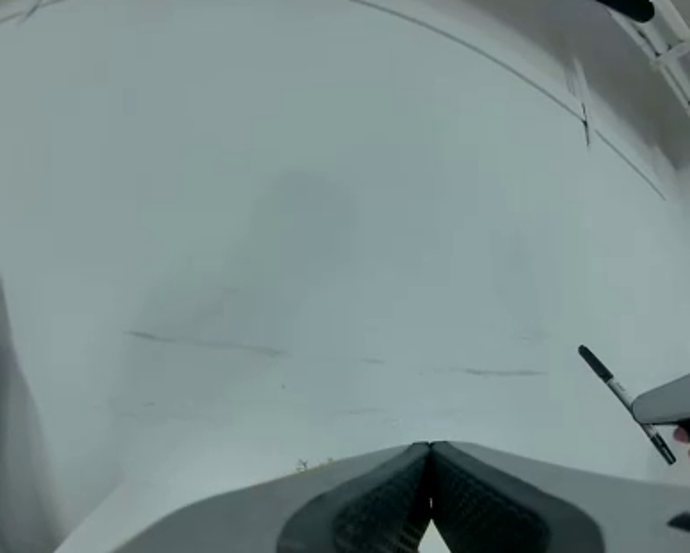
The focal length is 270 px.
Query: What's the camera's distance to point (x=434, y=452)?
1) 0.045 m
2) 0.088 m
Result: 2)
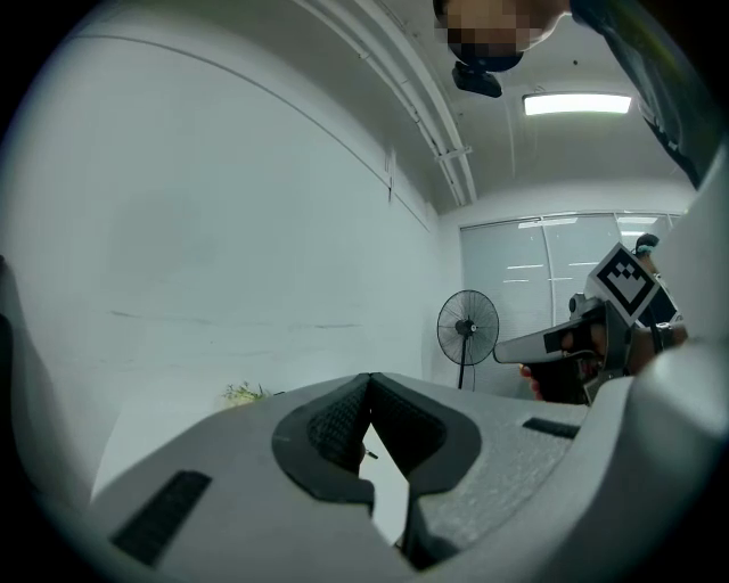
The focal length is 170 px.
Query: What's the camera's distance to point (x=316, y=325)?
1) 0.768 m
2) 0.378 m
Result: 1)
